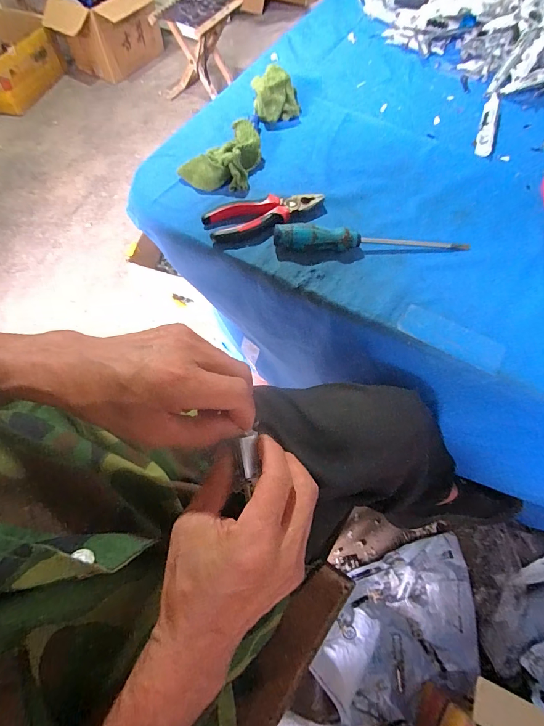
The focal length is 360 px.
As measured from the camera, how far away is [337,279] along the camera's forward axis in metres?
0.437

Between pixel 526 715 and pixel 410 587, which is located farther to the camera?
pixel 410 587

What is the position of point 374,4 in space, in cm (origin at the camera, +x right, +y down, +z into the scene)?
(21.3, -74.9, 73.9)

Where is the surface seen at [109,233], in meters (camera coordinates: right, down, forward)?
(-0.595, -0.475, 1.297)

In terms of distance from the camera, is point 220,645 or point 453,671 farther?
point 453,671

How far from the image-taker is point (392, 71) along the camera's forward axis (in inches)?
25.44

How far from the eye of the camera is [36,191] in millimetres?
1390

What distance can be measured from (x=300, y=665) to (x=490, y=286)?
52.3 cm

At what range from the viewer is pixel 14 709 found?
190 mm

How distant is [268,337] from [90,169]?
1.435 meters

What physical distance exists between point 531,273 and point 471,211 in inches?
4.65

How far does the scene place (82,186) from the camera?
1.404 meters

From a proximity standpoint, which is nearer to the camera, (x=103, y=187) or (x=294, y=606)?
(x=294, y=606)

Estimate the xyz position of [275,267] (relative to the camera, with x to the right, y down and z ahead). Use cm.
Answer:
(0.4, -11.9, 44.3)

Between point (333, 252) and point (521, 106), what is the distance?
48.1 centimetres

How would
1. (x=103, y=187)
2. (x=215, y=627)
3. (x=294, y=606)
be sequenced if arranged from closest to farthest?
(x=215, y=627) < (x=294, y=606) < (x=103, y=187)

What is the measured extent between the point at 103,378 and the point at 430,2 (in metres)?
0.866

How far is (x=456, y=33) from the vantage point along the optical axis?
656mm

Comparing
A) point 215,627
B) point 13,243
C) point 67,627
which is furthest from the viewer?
point 13,243

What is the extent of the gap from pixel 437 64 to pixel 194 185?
1.769 ft

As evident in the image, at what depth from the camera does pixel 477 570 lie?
32.67 inches

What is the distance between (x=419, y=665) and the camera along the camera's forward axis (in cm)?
75.7

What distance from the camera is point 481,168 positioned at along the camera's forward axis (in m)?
0.529
